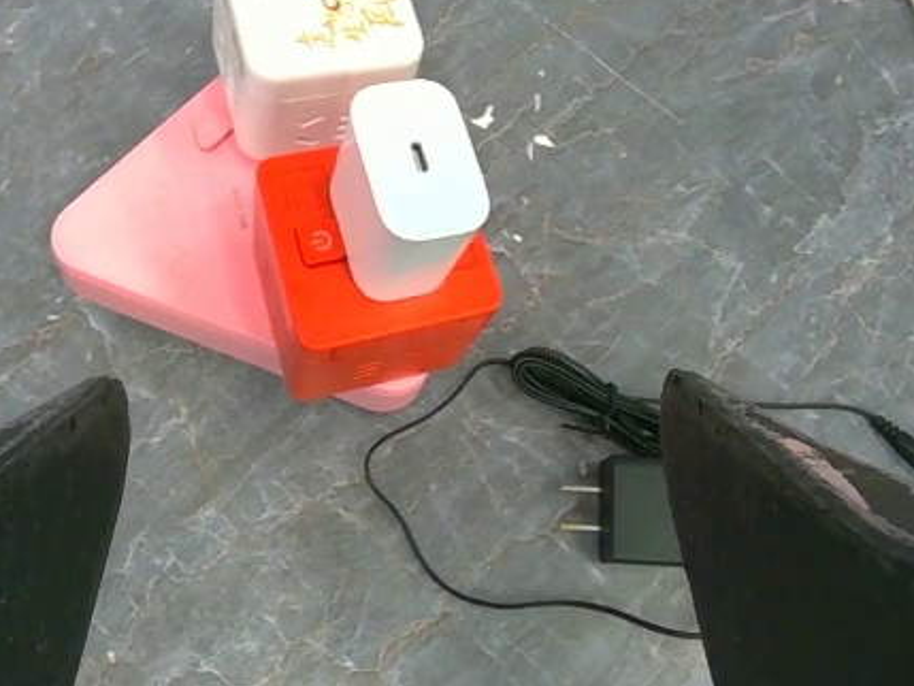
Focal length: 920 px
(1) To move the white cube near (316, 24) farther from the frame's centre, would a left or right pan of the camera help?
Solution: right
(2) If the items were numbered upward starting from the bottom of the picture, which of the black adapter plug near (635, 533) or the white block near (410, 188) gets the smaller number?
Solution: the black adapter plug
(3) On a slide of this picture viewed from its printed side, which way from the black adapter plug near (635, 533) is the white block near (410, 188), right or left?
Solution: left
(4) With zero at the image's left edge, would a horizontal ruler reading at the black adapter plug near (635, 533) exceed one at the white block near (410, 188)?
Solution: yes
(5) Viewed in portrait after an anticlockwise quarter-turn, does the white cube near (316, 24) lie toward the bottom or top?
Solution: bottom
